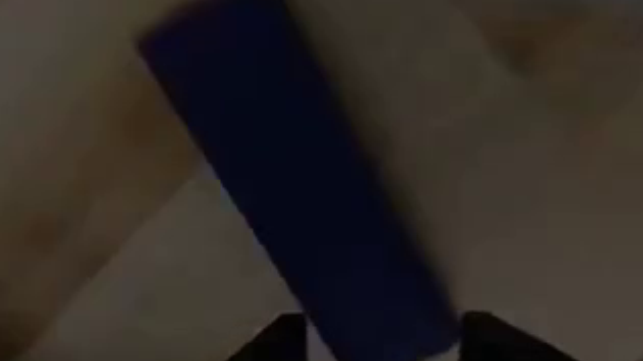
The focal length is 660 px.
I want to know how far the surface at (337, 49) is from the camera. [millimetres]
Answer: The depth is 118 millimetres.
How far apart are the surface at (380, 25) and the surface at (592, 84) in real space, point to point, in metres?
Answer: 0.039 metres or so.
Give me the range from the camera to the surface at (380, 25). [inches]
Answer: I'd say 4.6 inches.
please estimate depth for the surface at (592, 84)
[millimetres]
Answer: That's 118 millimetres.
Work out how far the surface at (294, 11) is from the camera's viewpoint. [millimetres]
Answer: Somewhere near 117 millimetres.
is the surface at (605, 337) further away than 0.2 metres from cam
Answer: No.
